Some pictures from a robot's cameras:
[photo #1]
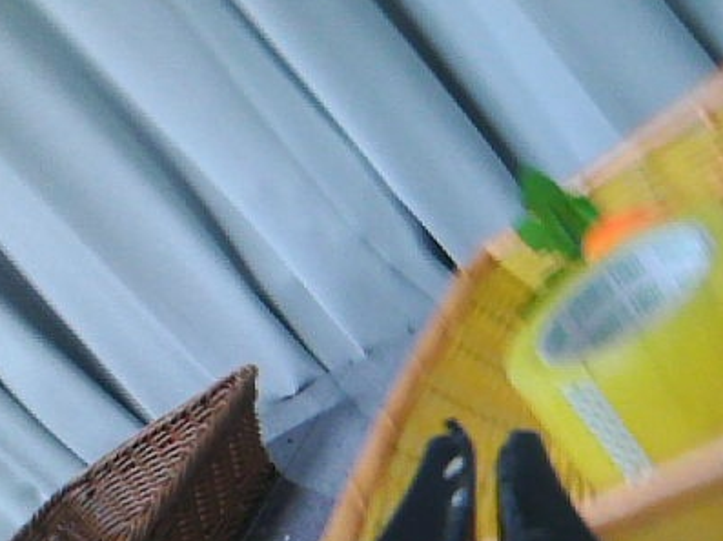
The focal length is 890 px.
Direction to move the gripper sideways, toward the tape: right.
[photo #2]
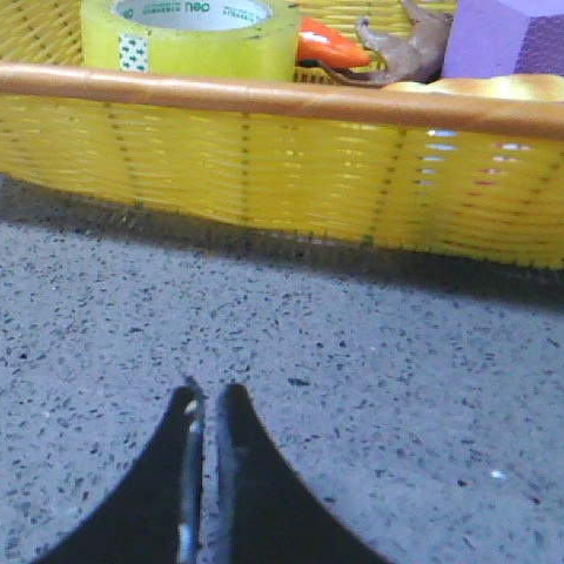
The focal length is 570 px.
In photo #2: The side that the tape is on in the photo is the left.
